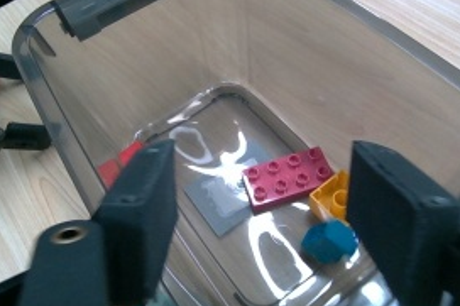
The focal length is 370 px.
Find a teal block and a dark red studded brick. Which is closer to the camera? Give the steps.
Teal block: at (328, 240), depth ~ 22.8 cm
Dark red studded brick: at (288, 178), depth ~ 26.8 cm
Depths: 22.8 < 26.8
Closer: teal block
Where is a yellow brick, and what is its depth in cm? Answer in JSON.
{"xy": [332, 195], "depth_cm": 25.2}
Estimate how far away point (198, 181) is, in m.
0.289
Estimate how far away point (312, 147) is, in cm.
27.8
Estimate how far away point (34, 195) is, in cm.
30.0
